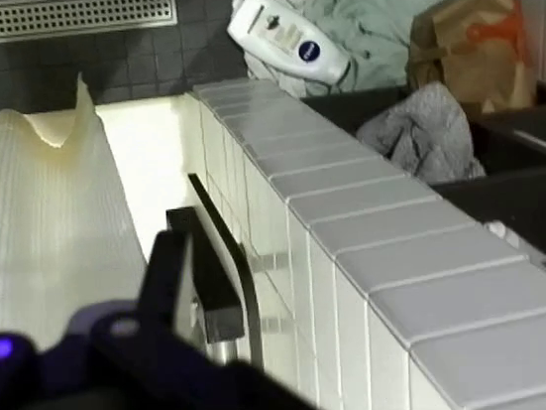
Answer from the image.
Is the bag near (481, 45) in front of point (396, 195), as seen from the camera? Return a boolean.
false
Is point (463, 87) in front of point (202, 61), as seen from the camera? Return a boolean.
true
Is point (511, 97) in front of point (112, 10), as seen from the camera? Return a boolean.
true
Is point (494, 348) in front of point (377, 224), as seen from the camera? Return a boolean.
true
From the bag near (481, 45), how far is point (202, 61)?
The 3D distance between the bag near (481, 45) and point (202, 61) comes to 2.0 ft.
